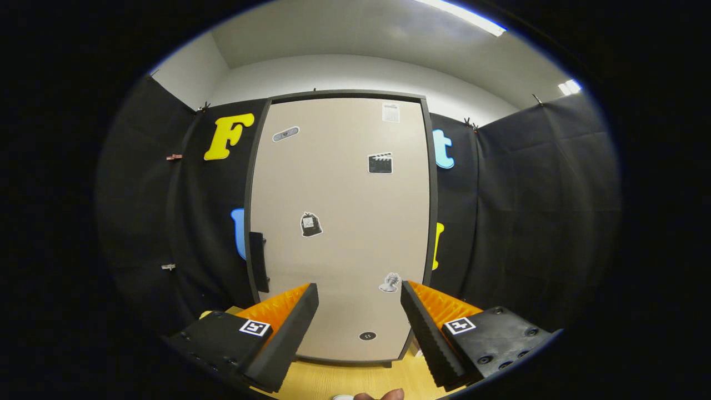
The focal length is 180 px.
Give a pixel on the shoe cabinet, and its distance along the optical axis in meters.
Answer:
(341, 221), 0.325 meters

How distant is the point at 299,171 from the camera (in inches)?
12.90

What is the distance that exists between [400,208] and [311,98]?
345 millimetres

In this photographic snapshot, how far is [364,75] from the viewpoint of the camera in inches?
37.19

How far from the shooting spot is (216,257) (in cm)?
64.9

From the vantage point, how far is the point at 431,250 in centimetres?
32.2

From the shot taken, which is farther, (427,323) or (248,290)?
(248,290)

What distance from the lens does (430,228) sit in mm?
323

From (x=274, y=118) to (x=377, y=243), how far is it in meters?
0.379

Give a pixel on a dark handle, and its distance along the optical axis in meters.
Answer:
(258, 261), 0.301 meters

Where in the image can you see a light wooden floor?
[355, 380]

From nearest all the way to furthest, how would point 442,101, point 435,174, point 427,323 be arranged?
point 427,323 < point 435,174 < point 442,101

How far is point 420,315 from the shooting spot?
0.306ft

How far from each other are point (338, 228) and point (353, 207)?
51 mm

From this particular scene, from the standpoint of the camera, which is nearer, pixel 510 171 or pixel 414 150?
pixel 414 150

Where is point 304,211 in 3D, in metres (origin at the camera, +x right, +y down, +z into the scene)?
(-0.104, 0.010, 0.326)

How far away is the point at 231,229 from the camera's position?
2.250 feet

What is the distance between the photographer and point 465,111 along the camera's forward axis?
3.386 feet

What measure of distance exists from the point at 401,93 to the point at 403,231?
0.360 m

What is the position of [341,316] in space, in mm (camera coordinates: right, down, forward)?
(-41, 268, 323)
